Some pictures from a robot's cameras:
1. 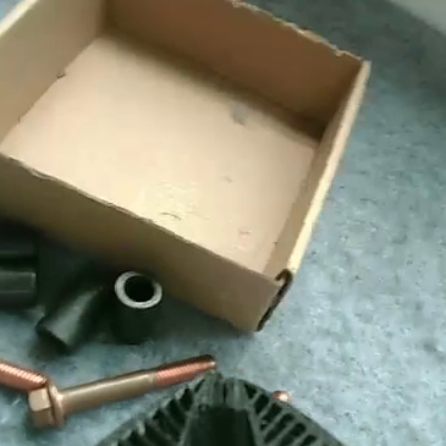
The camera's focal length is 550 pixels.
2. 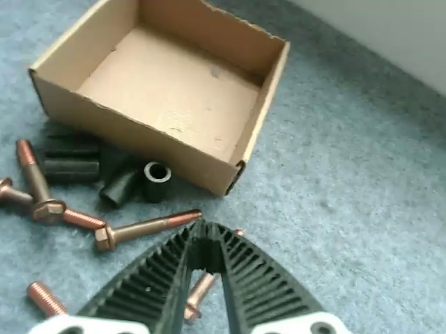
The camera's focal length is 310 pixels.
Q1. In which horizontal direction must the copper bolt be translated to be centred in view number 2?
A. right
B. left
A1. A.

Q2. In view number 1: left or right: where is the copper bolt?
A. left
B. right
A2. A.

